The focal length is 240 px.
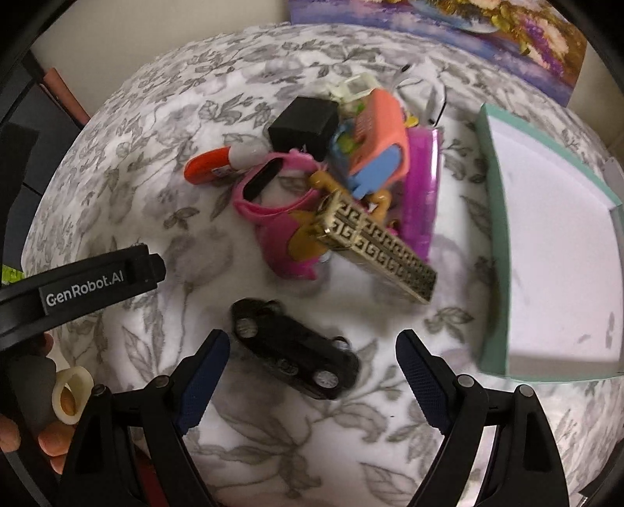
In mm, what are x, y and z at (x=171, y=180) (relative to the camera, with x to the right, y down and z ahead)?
(-130, -82, 185)

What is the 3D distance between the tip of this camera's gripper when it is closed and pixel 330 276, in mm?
36

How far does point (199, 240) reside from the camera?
162 mm

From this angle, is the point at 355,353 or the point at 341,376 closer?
the point at 341,376

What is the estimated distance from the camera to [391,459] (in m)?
0.106

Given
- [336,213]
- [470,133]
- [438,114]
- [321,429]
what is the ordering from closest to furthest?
1. [336,213]
2. [321,429]
3. [438,114]
4. [470,133]

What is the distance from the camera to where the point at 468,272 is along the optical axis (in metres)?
0.133

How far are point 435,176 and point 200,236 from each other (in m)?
0.160

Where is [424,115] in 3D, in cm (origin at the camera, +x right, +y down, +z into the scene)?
(9.6, -13.0, 15.7)

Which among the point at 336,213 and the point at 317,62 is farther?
the point at 317,62

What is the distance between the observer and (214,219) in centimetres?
16.5

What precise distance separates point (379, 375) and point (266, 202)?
0.442ft

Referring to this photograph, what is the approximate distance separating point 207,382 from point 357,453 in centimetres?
9.9

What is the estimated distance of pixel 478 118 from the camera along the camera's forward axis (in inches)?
6.04

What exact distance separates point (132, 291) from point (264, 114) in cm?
19.7

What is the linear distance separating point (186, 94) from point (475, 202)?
0.348m

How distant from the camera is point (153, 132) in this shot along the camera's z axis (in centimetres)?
21.8

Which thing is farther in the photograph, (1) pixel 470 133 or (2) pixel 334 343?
(1) pixel 470 133

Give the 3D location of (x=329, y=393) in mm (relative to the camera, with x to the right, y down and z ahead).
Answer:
(9, 63, 109)

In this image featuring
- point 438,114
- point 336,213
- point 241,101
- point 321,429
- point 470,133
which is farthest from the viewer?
point 241,101

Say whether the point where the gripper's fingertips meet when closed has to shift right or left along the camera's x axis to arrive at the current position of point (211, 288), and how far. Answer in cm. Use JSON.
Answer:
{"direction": "left", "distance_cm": 6.8}

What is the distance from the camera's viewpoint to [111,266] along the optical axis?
73mm

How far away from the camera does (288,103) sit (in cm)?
19.5

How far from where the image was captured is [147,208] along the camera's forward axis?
0.590 ft

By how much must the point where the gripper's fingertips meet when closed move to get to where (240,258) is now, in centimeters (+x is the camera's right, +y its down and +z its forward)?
(-4.7, -4.3, 2.4)

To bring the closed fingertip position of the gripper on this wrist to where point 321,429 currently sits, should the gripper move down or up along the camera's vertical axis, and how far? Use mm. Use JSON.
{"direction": "down", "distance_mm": 58}

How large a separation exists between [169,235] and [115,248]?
75 mm
